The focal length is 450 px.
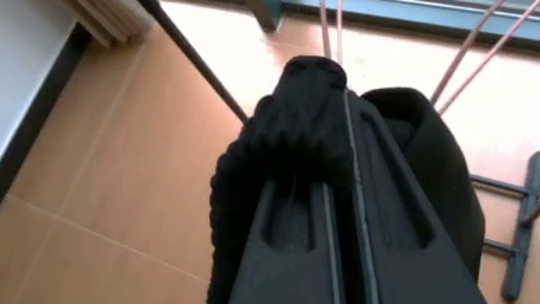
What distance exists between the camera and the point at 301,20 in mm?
1554

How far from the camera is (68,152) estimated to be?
5.535ft

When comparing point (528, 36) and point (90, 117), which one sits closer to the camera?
point (528, 36)

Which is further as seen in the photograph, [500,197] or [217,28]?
[217,28]

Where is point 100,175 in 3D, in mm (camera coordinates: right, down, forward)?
(-587, 81, 1608)

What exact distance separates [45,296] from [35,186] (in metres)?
0.396

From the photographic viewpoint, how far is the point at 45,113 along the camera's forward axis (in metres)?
1.731

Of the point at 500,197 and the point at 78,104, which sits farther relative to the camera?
the point at 78,104

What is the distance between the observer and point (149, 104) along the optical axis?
5.404ft

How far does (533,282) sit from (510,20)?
728mm

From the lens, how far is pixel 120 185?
1.570 metres

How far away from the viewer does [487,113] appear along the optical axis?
4.108ft

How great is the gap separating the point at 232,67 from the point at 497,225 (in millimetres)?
979

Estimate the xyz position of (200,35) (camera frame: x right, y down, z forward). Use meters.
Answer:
(-0.257, -0.436, 1.680)

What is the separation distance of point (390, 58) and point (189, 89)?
0.707 meters

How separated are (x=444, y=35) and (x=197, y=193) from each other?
926 mm

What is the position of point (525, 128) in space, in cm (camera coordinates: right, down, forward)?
(71.3, -6.5, 120.9)

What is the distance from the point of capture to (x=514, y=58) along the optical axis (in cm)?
127.1

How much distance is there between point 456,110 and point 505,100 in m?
0.140

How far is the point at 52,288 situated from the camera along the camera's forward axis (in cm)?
152.1

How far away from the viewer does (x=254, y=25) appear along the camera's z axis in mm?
1613
